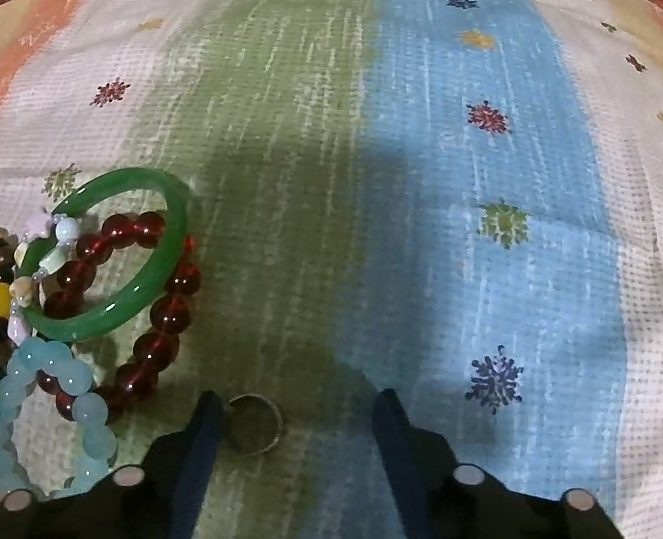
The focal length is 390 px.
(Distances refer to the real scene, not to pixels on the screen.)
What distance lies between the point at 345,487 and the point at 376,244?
82 mm

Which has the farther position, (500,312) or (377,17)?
(377,17)

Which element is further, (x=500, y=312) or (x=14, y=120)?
(x=14, y=120)

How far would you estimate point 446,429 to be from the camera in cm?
11.3

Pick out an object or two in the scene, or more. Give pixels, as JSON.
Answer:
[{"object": "dull metal ring", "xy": [255, 424]}]

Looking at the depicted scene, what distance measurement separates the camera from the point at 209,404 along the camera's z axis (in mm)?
101

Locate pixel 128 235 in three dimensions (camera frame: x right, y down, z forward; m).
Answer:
(-0.074, -0.014, 0.131)

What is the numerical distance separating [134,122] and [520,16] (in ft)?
0.822

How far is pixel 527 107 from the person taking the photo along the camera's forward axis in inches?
6.59

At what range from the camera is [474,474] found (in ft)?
0.235

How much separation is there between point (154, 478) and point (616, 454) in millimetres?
155

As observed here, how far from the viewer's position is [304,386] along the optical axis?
118 mm

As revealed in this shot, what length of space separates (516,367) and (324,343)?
67mm

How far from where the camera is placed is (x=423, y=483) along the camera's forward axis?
71mm

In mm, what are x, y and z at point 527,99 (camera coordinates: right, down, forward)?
(102, -89, 170)

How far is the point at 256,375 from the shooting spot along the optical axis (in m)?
0.119

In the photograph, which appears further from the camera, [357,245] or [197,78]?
[197,78]

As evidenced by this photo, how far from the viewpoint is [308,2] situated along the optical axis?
0.198m
